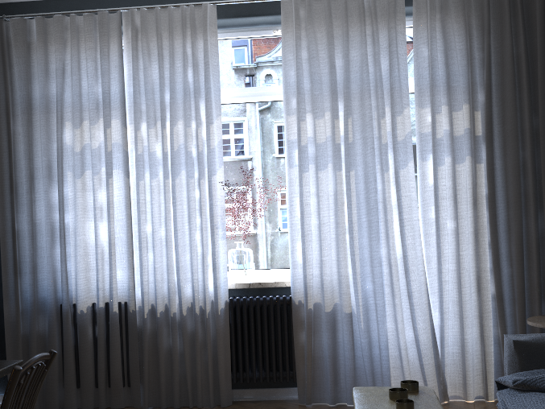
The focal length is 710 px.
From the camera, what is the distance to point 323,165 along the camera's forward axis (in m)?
4.84

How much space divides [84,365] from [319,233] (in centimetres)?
188

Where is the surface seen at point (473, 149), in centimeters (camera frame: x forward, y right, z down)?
(478, 134, -37)

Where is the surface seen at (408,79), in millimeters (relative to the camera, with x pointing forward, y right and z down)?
(5218, 986, -907)

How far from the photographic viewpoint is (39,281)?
5025 millimetres

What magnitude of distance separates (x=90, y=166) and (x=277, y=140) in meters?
1.36

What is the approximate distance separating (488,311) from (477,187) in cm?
82

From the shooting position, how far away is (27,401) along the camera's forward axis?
239 cm

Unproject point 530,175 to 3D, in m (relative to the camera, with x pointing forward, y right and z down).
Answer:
(4.72, 1.70, -0.19)

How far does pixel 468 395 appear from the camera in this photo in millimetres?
4716

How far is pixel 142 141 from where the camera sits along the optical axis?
4.94 meters

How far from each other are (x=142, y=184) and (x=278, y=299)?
1224mm

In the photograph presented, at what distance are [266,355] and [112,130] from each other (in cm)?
191

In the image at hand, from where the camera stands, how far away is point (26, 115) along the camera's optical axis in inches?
198

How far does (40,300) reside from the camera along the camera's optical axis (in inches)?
198

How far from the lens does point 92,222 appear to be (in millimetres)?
5021

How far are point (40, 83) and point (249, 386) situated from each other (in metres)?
2.59

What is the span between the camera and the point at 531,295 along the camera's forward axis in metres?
4.74
